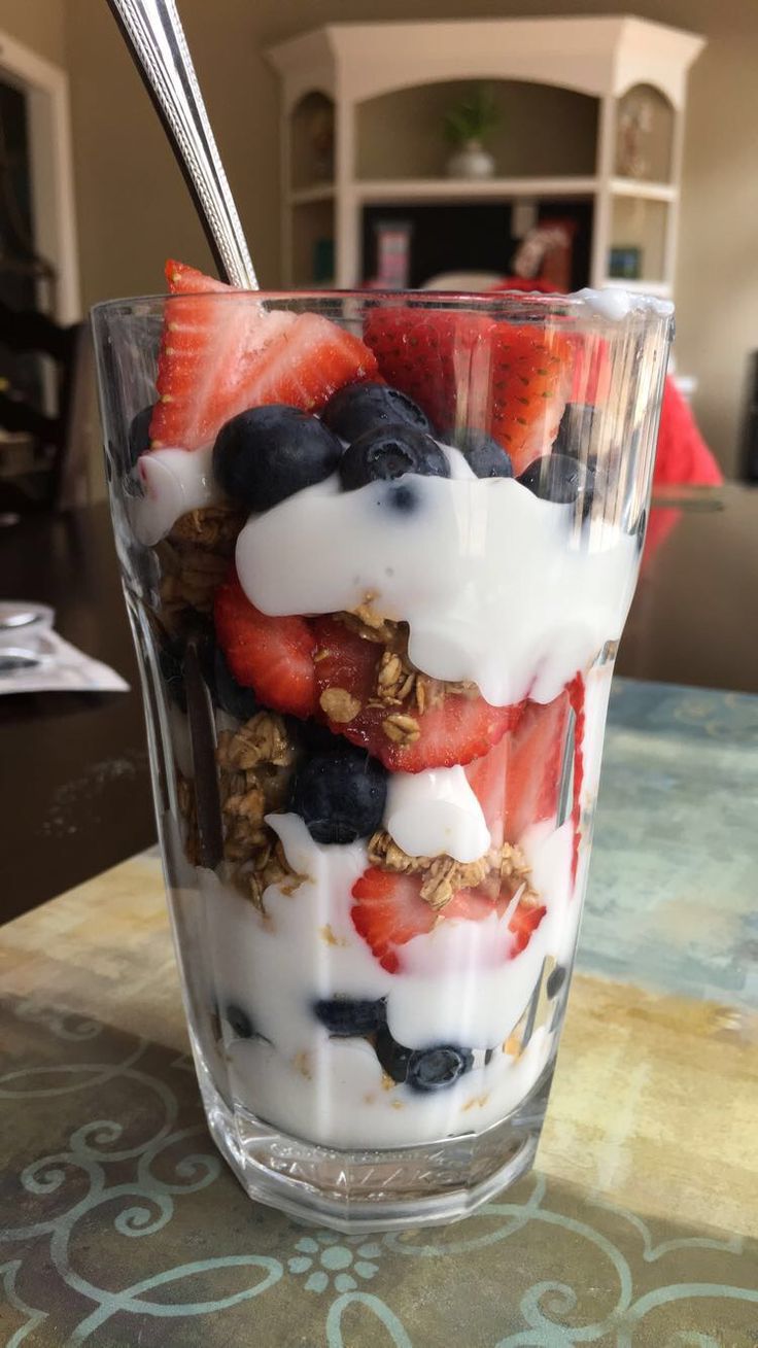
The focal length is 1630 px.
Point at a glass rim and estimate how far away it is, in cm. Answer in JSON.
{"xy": [422, 298], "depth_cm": 23.5}
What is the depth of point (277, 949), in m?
0.262
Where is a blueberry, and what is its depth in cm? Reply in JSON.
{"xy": [273, 454], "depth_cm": 23.3}
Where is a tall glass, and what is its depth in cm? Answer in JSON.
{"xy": [377, 706], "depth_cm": 24.4}
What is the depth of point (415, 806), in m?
0.250
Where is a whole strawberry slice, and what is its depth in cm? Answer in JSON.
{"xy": [242, 358], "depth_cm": 24.3}
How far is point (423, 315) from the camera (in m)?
0.236
